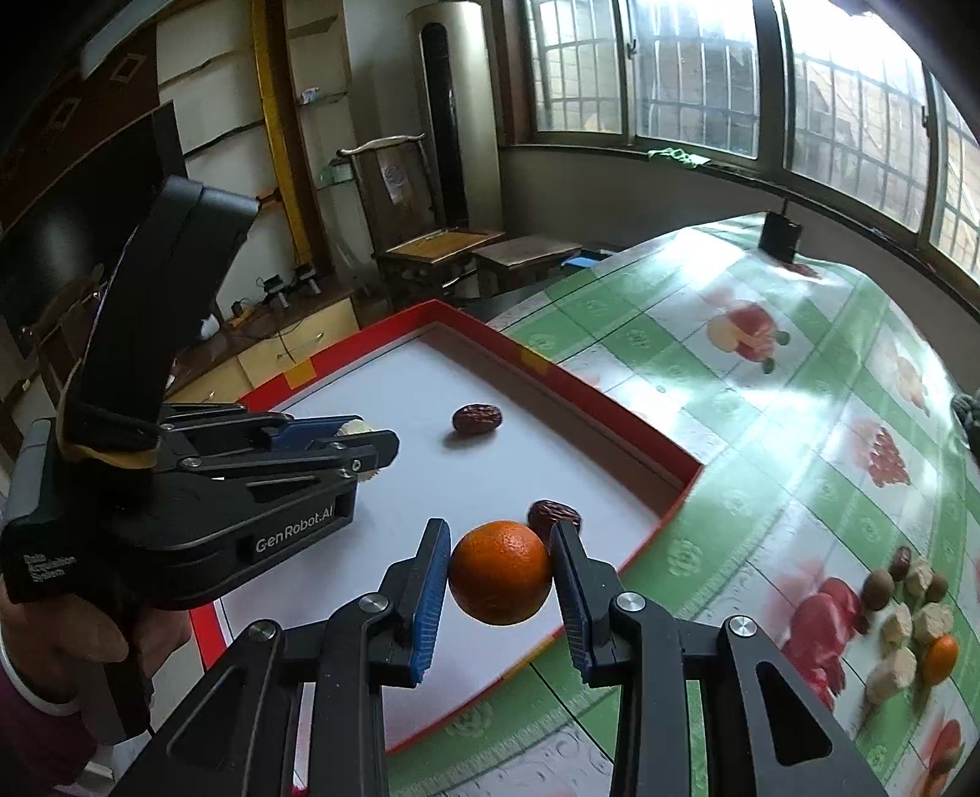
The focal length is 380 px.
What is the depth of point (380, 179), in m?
1.303
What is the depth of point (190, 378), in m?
1.237
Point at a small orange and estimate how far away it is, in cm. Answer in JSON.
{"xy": [498, 566], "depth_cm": 10.5}
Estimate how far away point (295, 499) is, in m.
0.097
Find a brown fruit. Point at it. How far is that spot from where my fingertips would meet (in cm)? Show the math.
Where the fingertips would meet: pixel (496, 540), depth ≈ 12.9 cm
Brown fruit: pixel (474, 419), depth ≈ 23.1 cm
Forward = object depth - fingertip depth = 23.1 - 12.9 = 10.2 cm
Right of the fingertips ≈ -1.2 cm
Down from the fingertips ≈ -4.7 cm
Total distance = √(forward² + right² + down²) = √(10.2² + (-1.2)² + (-4.7)²) = 11.3 cm
